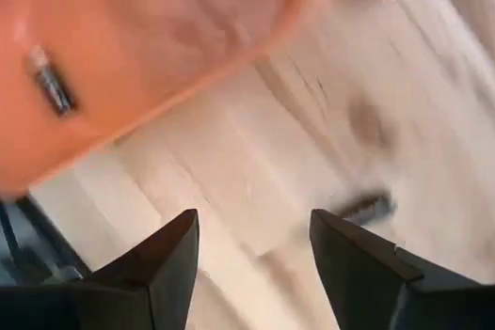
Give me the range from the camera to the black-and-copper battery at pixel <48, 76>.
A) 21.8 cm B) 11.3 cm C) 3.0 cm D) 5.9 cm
A
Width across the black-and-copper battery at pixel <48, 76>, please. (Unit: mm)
17 mm
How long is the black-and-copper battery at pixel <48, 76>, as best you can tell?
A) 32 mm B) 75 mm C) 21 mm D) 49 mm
D
